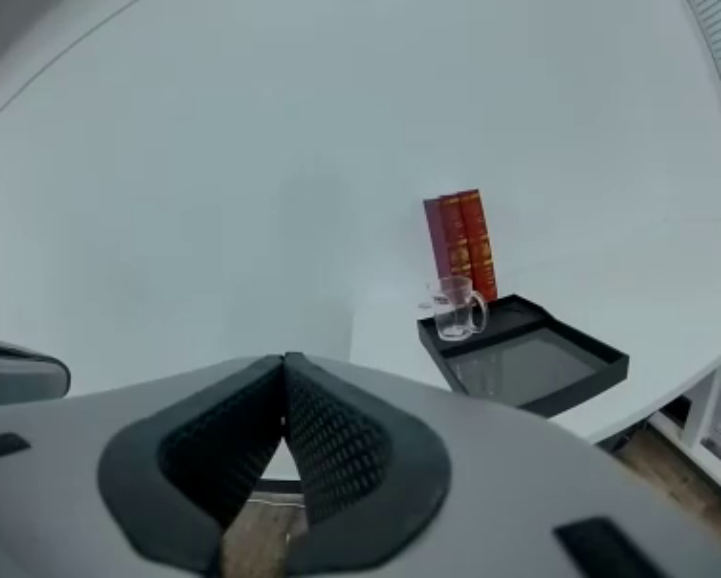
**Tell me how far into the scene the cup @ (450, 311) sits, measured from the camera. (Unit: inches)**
About 21.3 in from the camera.

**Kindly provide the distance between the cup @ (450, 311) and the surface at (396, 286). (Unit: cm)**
Around 32.8 cm.

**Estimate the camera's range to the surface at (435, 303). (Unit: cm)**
That's 55.1 cm.

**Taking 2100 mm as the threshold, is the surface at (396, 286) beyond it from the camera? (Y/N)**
N.

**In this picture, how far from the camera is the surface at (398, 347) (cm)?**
Maybe 60.8 cm.

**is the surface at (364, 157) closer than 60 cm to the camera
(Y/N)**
N.

